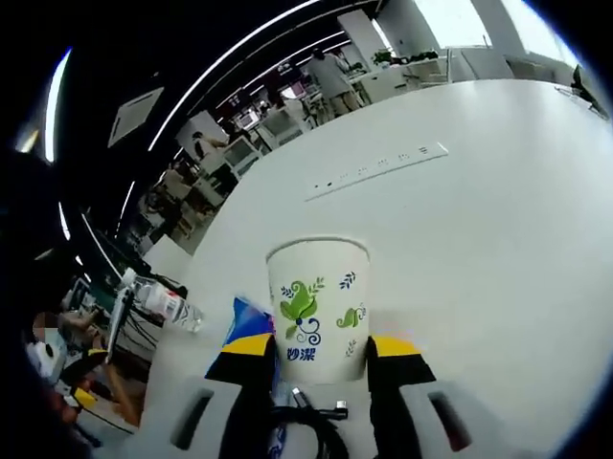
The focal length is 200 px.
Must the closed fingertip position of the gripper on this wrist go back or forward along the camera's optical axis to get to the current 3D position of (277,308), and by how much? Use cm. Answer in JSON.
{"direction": "back", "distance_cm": 2.7}

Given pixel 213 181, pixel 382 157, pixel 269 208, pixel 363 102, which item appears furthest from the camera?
pixel 213 181

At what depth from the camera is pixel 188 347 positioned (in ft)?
1.01

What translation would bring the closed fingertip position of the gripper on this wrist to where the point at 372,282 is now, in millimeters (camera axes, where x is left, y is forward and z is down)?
(-51, 88, -9)

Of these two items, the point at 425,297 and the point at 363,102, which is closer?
the point at 425,297

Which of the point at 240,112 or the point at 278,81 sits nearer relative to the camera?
the point at 278,81

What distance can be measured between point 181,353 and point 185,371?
2.14 inches

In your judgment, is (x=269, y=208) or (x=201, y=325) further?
(x=269, y=208)

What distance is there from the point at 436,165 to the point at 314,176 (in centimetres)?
28.5

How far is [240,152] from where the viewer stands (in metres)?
2.44

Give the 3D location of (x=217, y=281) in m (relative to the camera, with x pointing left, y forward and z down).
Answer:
(0.213, 0.400, 0.090)

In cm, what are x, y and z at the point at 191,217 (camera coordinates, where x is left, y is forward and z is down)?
(261.3, 365.9, -48.7)

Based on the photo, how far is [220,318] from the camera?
0.31 m

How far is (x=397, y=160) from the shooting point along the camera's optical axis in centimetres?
34.1

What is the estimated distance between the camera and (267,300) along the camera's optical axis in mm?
283

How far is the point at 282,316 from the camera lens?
97 mm

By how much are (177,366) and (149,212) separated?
4.72 m

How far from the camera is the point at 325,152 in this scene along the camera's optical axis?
550 mm

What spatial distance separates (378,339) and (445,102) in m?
0.69

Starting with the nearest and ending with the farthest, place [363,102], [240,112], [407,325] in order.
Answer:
[407,325] < [363,102] < [240,112]

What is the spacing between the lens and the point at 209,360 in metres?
0.26

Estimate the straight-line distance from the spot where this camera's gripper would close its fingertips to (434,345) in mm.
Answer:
99

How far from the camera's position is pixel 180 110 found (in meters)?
3.28

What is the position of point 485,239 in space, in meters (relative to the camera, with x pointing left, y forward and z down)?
(-0.185, 0.164, -0.001)

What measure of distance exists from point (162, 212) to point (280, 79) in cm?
356.9

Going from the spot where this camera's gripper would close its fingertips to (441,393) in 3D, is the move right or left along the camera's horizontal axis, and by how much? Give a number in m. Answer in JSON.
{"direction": "right", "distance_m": 0.035}

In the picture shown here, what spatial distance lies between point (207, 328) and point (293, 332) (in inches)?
12.55
